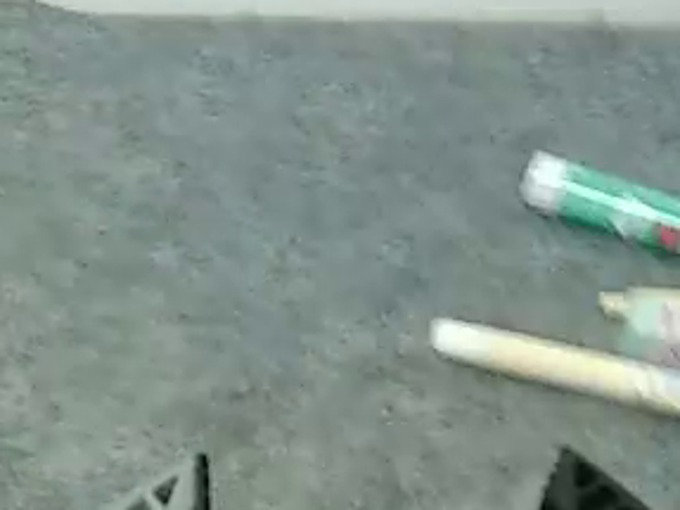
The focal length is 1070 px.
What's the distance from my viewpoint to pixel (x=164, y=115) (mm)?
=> Estimated at 341 millimeters.
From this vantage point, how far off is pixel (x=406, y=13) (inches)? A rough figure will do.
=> 17 inches.
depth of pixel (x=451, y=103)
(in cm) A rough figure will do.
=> Looks like 37 centimeters.
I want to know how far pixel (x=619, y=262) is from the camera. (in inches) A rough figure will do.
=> Looks like 13 inches.
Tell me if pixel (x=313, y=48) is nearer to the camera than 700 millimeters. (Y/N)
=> Y
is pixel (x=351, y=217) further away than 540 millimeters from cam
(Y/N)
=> N
